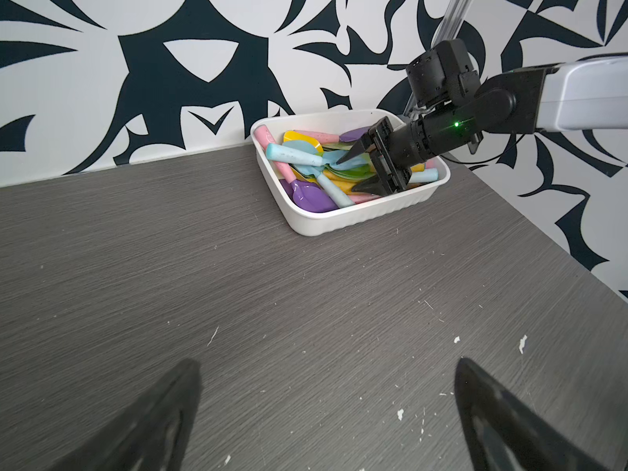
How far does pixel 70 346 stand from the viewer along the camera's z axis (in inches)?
11.80

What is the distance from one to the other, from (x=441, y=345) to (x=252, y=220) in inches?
13.34

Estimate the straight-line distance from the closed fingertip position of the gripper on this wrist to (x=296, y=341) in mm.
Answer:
262

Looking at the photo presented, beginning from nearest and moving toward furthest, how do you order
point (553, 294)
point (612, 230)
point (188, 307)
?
point (188, 307) < point (553, 294) < point (612, 230)

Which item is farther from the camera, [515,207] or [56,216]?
[515,207]

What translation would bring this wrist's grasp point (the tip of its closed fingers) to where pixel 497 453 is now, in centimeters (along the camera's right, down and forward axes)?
(5.1, 1.3, -1.9)

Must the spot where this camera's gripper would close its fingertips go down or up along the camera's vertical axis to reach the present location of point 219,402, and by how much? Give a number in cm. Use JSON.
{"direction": "down", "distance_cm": 12.2}

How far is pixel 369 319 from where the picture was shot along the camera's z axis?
0.38m

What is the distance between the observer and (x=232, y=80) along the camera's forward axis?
0.50 meters

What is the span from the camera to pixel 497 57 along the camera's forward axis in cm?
59.7

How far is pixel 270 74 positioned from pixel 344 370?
518mm

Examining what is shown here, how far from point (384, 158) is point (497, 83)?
158 millimetres

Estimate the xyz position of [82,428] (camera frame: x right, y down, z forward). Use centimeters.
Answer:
(-22.1, 17.2, 26.4)

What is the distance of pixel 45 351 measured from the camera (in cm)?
29.3

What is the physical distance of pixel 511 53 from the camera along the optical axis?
572 millimetres

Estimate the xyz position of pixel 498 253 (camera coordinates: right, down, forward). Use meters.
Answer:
(0.361, 0.033, 0.507)

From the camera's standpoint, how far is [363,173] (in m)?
0.50

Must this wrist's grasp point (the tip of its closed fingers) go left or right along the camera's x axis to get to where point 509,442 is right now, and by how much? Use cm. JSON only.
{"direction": "right", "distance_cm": 4.8}

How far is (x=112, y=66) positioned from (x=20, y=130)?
0.511 ft

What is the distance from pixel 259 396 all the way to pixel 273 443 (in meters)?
0.04

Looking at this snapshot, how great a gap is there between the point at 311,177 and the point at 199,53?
269mm

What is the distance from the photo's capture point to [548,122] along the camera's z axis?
255 millimetres

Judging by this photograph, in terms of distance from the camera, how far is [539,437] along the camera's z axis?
0.200 ft

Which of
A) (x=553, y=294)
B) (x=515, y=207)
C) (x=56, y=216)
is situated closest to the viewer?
(x=56, y=216)

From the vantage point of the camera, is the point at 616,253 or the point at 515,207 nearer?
the point at 616,253

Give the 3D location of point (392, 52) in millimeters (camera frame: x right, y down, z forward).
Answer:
(199, -434, 648)

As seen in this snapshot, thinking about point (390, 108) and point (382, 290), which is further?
point (390, 108)
